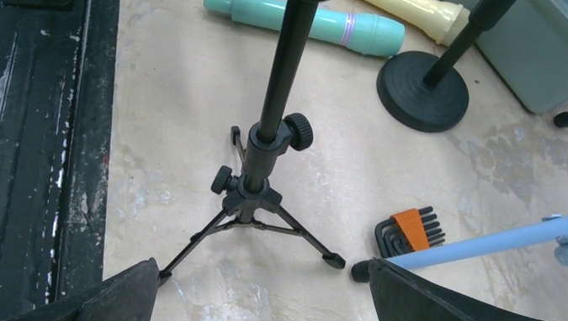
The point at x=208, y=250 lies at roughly 32 cm from the camera.
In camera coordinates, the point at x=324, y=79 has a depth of 43 cm.
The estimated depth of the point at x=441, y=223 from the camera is 37 cm.
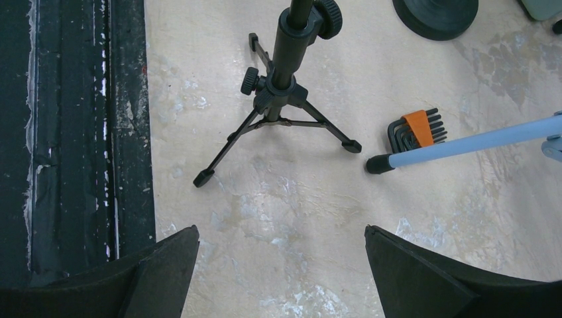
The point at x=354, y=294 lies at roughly 28 cm from the camera.
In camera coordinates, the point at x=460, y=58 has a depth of 35 cm.
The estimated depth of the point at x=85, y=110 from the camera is 28 cm.
